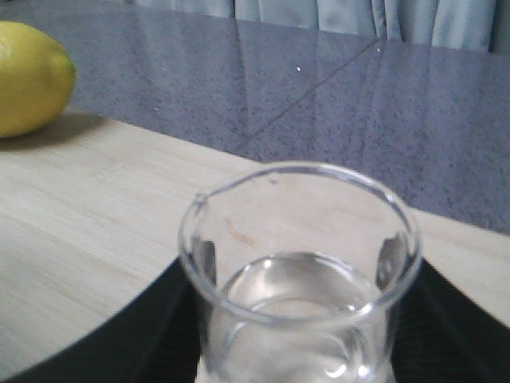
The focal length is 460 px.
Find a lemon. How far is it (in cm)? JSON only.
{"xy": [28, 78], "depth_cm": 25.2}
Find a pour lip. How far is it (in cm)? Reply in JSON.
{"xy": [201, 201], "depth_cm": 10.5}
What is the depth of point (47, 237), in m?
0.198
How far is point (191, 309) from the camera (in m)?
0.092
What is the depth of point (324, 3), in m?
0.561
